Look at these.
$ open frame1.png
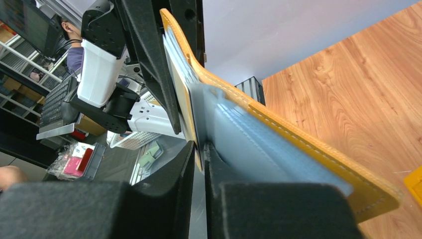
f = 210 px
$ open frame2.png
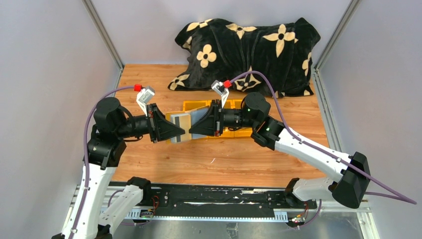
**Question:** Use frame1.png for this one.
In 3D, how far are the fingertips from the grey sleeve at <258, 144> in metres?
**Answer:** 0.070 m

